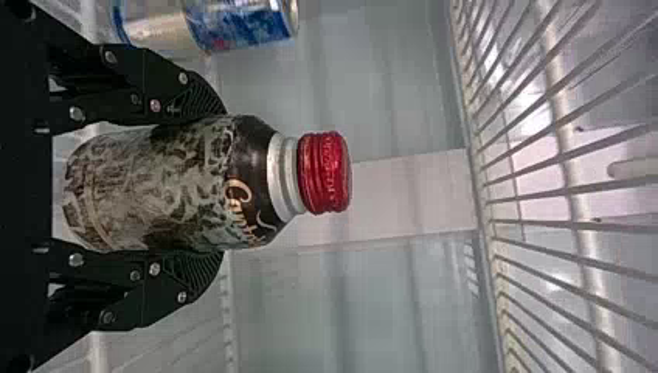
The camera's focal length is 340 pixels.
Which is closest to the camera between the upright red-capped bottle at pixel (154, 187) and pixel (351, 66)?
The upright red-capped bottle at pixel (154, 187)
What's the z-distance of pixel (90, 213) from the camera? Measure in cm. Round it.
About 14 cm
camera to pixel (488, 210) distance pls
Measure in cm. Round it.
About 31 cm
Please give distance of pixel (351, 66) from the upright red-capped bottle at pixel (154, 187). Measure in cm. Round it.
About 30 cm
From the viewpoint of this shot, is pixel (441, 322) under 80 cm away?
Yes
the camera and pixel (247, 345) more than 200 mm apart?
Yes
